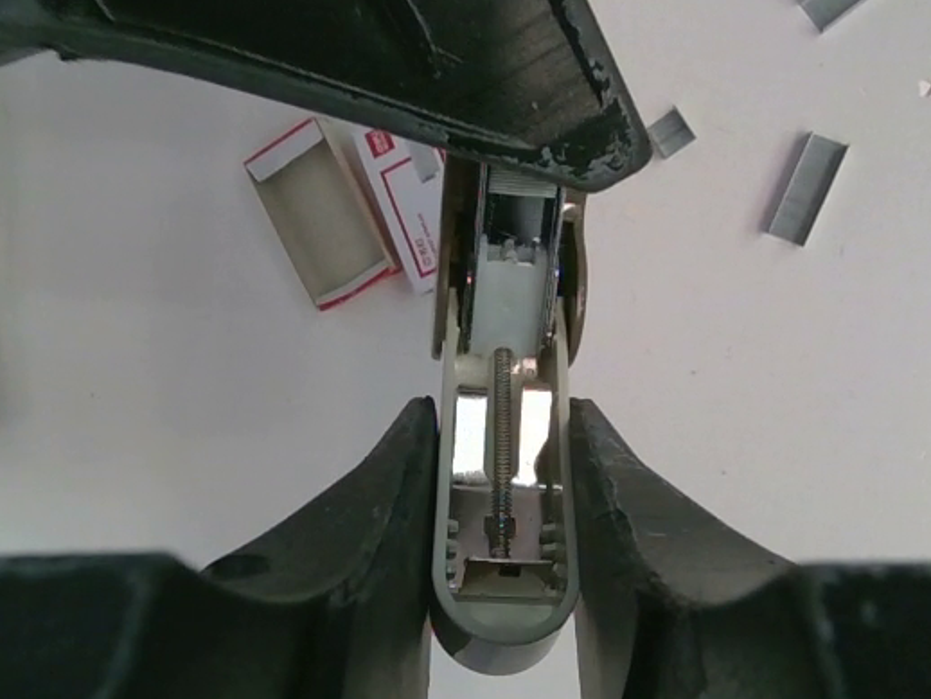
1. Relative to my gripper, is the red-and-white box seen at (401, 166) on the left or the right?
left
2. Given the gripper's current pointing direction, how far ahead of the fingertips is the red-and-white box seen at (401, 166), in cm? Just the number.
14.5
